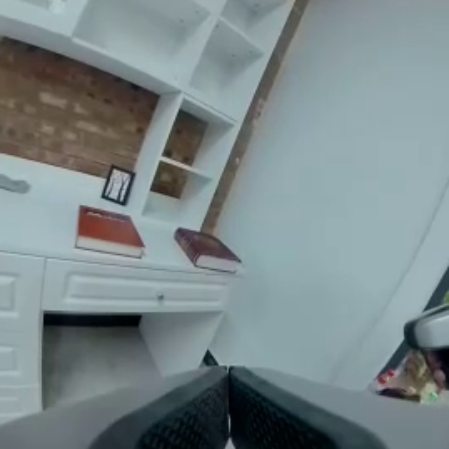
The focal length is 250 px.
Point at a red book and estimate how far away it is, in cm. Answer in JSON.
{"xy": [102, 231], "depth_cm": 61.5}
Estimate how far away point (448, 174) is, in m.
0.662
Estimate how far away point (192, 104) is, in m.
0.888
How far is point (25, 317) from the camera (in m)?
0.506
